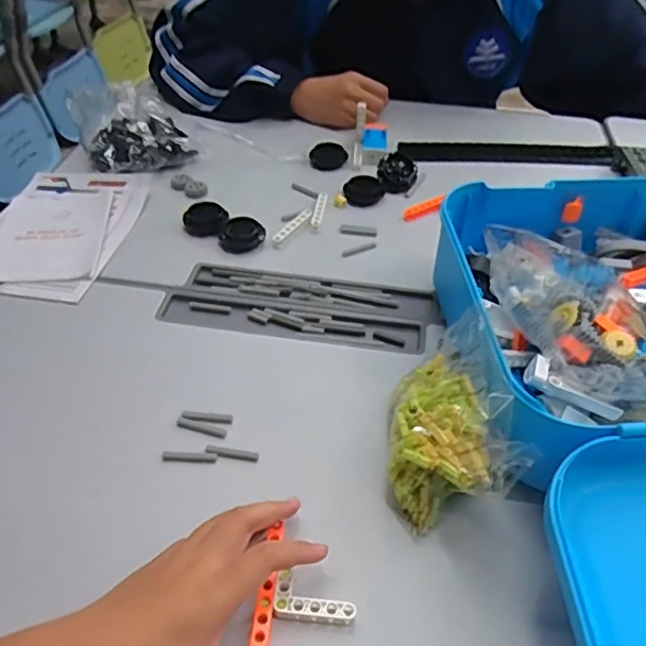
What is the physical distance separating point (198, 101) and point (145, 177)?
0.210 m

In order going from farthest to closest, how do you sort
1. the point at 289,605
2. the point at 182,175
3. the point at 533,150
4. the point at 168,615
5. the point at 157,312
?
1. the point at 533,150
2. the point at 182,175
3. the point at 157,312
4. the point at 289,605
5. the point at 168,615

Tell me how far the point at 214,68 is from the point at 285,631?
73.3 centimetres

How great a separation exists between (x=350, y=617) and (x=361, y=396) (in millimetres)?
176

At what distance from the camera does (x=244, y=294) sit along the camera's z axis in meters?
0.564

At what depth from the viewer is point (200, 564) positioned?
33.7 cm

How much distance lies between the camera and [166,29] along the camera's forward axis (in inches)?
32.48

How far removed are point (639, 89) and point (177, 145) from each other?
2.106 feet

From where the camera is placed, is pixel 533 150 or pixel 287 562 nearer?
pixel 287 562

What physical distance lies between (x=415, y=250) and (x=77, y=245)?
34.2 cm

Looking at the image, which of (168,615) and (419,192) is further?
(419,192)

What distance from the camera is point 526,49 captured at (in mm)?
858

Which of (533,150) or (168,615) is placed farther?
(533,150)

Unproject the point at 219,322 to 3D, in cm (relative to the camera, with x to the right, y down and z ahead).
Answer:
(-9.4, 0.0, 54.1)

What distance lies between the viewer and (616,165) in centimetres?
75.0

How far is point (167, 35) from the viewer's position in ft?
2.716

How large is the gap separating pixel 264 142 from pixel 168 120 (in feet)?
0.419

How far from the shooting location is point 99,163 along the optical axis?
0.678 meters

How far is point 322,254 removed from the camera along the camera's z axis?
0.611 metres

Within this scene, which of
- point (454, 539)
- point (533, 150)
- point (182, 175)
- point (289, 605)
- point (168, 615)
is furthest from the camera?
point (533, 150)

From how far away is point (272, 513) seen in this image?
1.233 feet

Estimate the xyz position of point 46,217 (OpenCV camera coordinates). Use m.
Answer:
(-0.287, -0.109, 0.624)

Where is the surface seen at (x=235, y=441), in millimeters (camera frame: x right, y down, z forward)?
(-66, 89, 445)
